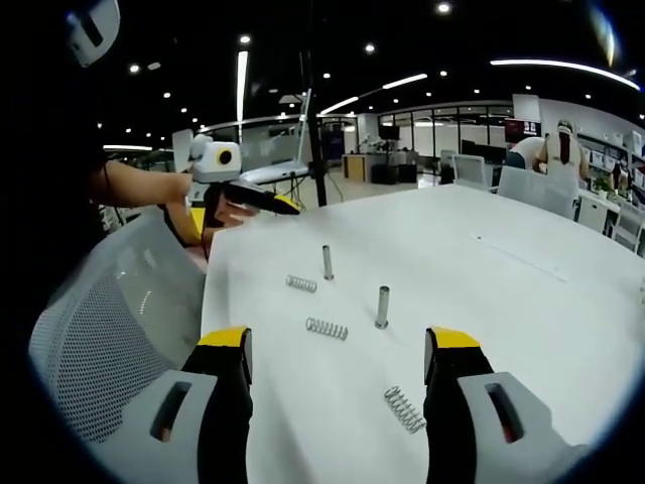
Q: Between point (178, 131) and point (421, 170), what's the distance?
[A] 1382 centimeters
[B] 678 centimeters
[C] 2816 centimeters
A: B
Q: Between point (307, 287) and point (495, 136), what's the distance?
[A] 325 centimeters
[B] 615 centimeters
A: B
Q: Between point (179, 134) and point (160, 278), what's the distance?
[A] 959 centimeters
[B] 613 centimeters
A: B
